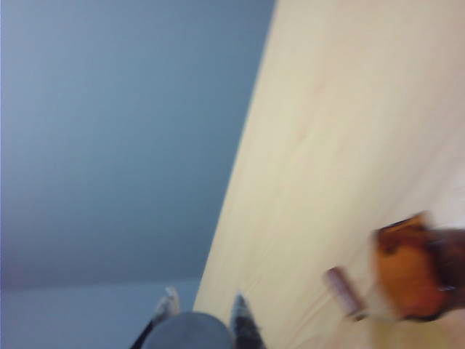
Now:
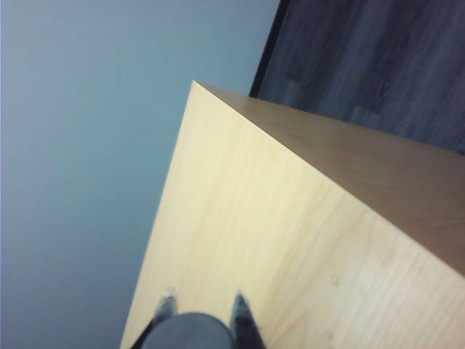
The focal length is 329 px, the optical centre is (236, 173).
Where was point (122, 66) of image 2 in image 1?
out of view
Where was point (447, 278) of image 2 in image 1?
out of view
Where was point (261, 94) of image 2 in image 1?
out of view
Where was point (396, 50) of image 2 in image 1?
out of view
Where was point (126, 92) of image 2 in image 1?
out of view
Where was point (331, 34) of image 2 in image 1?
out of view
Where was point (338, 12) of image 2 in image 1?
out of view
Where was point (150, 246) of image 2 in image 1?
[264, 64]
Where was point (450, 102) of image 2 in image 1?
out of view
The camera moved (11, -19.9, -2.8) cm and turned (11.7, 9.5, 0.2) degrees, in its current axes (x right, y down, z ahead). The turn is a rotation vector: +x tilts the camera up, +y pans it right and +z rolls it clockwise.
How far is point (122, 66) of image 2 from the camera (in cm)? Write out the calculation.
In image 1: out of view, so can't triangulate
Depth by eye ≈ 134.6 cm
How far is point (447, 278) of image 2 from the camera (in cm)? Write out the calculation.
In image 1: out of view, so can't triangulate
Depth by eye ≈ 15.8 cm
